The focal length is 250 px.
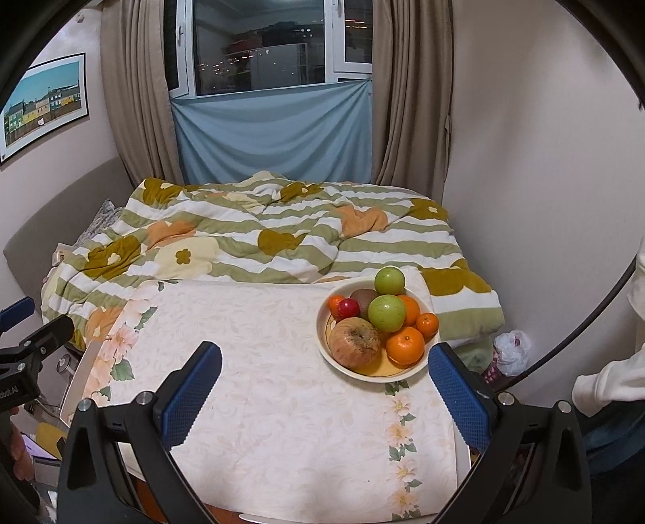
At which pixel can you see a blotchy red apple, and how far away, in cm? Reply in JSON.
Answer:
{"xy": [355, 341], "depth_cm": 31.1}

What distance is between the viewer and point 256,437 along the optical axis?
27.2 centimetres

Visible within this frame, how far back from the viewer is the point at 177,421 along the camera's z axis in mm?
62

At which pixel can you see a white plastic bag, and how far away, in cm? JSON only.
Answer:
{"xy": [510, 350], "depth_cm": 60.7}

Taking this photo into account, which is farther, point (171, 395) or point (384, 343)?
point (384, 343)

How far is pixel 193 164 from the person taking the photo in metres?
1.452

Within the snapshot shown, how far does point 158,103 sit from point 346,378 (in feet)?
5.482

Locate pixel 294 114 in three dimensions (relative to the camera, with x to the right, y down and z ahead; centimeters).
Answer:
(-17.6, -99.1, 127.7)

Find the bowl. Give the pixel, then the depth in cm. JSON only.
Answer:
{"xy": [322, 334], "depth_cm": 38.0}

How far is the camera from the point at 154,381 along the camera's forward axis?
31.9cm

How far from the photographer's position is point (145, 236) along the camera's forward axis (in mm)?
892

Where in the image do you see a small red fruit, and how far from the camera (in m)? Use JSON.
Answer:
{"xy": [348, 308], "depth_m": 0.371}

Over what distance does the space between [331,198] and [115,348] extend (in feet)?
3.505

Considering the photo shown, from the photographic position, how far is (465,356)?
1.962 ft

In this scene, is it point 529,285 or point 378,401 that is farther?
point 529,285

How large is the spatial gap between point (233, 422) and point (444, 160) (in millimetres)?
1476

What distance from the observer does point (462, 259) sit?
0.754 metres

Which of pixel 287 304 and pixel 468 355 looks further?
pixel 468 355

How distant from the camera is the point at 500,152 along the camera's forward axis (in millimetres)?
696

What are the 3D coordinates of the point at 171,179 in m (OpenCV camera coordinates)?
(-1.022, -0.655, 1.354)

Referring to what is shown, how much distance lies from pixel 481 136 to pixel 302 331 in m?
1.097
